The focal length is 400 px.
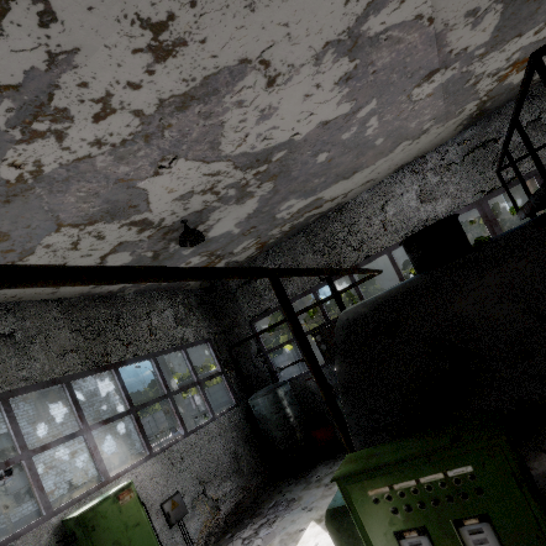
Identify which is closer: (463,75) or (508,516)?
(508,516)

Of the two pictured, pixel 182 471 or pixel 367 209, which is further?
pixel 367 209

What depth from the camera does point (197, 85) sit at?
16.8ft

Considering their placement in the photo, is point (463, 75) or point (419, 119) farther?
point (419, 119)

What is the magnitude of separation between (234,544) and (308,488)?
2.42 meters

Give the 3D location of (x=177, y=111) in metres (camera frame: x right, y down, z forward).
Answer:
(-1.20, -2.01, 5.39)

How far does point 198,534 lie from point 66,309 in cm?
626

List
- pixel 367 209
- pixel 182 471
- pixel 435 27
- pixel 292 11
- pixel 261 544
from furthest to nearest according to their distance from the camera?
pixel 367 209 > pixel 182 471 > pixel 261 544 > pixel 435 27 > pixel 292 11

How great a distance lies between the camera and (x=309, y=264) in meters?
12.8

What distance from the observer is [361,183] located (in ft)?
36.8

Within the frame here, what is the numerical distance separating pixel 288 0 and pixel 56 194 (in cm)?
389

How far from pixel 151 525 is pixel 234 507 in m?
2.82

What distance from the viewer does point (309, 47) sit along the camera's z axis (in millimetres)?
5369

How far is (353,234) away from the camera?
1214 cm

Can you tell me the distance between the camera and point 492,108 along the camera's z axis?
1020 centimetres

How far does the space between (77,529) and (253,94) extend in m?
7.80

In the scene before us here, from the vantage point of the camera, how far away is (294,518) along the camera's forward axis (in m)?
8.49

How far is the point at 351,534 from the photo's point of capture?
16.3ft

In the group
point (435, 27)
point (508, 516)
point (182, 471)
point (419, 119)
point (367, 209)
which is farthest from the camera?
point (367, 209)

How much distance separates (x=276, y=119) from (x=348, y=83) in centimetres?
125

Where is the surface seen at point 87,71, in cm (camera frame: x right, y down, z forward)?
(-183, -196, 429)

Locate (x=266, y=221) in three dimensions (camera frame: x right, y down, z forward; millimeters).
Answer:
(-155, -1287, 10726)

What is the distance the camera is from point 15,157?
16.1 feet
